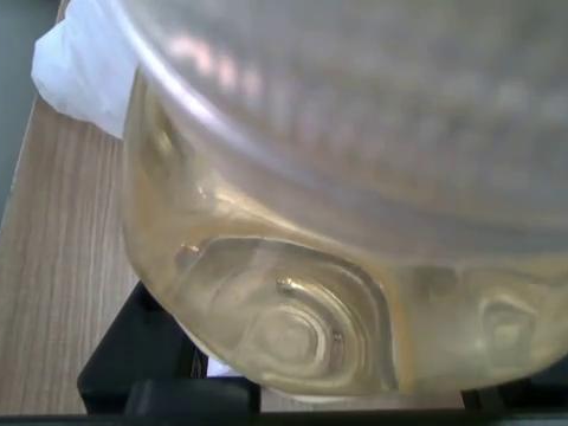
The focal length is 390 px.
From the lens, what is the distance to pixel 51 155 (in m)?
0.26

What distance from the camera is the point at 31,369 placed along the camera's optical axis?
188 millimetres

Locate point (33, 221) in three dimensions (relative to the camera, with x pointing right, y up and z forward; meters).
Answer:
(-0.150, -0.005, 0.231)

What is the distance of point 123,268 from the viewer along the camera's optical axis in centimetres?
24.0

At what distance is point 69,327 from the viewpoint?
20.7 cm

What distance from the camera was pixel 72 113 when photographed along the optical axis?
29.0 centimetres

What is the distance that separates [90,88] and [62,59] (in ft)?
0.09

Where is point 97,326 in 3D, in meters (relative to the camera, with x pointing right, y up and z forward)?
(-0.102, -0.062, 0.212)

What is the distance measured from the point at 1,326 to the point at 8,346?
0.037 feet

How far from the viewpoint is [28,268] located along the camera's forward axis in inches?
8.44

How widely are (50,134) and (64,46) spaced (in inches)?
2.43

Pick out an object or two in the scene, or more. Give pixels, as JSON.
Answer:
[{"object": "bottle", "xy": [381, 225]}]

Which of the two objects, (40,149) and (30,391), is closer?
(30,391)

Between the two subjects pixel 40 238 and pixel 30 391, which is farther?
pixel 40 238

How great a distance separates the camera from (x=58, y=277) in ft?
0.72

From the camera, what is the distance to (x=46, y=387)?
0.19m

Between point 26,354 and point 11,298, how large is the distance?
3.1cm
